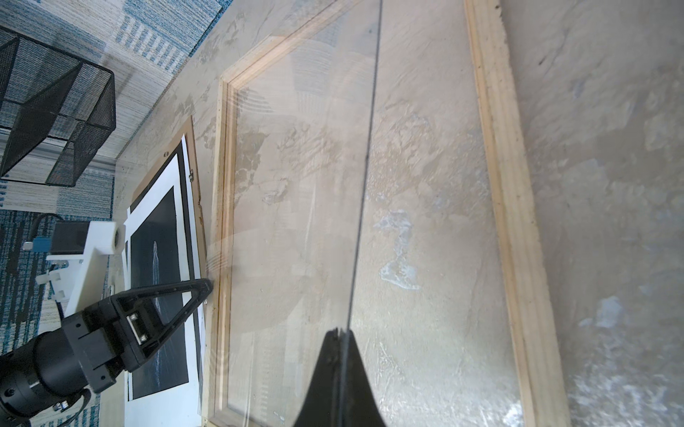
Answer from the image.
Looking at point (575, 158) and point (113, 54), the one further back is point (113, 54).
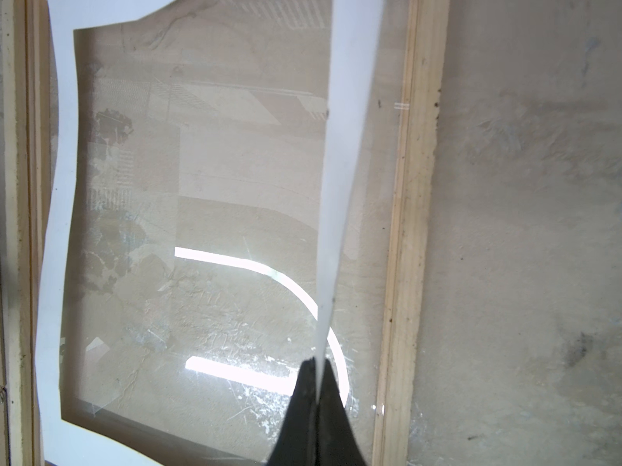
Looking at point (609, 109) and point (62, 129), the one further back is point (62, 129).
